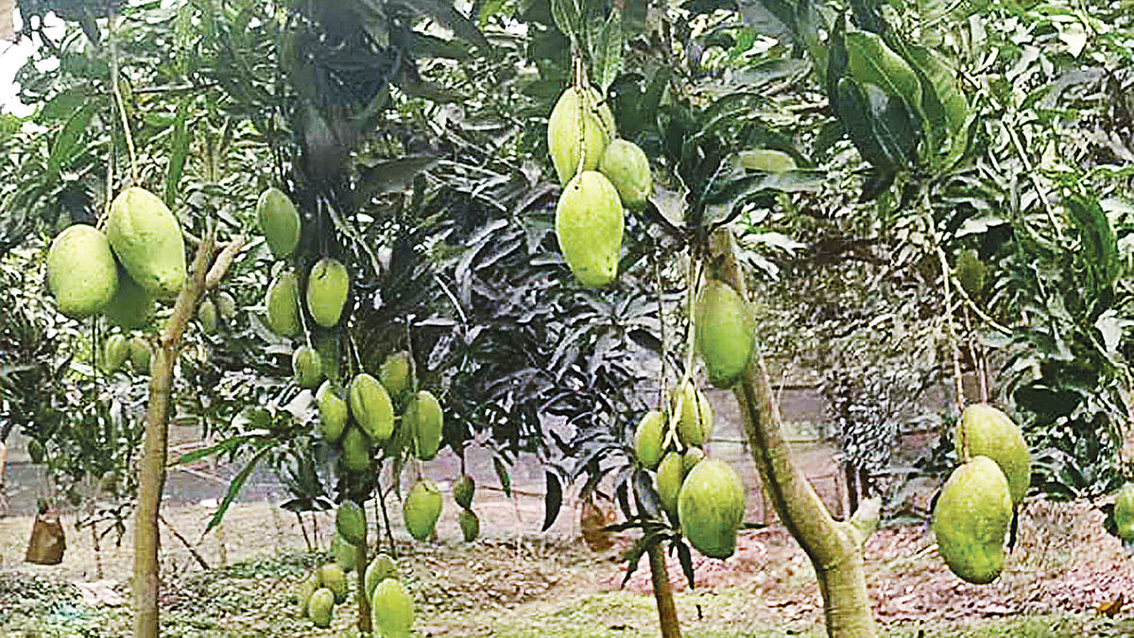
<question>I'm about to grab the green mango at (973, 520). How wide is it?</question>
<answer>0.07 m</answer>
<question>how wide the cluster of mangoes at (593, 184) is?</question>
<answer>0.08 m</answer>
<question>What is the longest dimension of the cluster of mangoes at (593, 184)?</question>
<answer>0.19 m</answer>
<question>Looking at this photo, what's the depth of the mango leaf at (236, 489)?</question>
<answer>3.05 m</answer>
